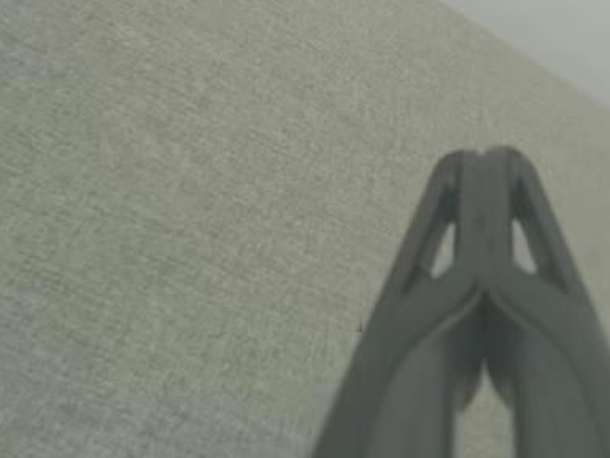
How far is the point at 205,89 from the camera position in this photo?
0.280m

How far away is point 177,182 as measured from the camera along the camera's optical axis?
250 millimetres

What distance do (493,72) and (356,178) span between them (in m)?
0.146

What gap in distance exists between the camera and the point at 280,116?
0.290 meters

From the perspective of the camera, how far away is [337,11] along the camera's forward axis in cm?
35.8

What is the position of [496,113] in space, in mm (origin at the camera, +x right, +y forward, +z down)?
(90, 367, -56)

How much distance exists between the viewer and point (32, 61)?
254mm

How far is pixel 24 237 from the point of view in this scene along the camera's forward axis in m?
0.219

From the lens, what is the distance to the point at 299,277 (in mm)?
249

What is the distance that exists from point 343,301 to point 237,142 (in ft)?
0.212

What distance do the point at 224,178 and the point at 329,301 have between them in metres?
0.051

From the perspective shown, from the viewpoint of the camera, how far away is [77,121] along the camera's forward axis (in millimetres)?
247

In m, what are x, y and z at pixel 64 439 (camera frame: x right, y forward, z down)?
(-0.050, 0.195, 0.045)

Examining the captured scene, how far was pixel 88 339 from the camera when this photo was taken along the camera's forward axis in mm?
210

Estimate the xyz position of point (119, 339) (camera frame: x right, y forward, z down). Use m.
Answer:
(-0.044, 0.214, 0.026)

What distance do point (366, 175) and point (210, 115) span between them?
0.192 ft
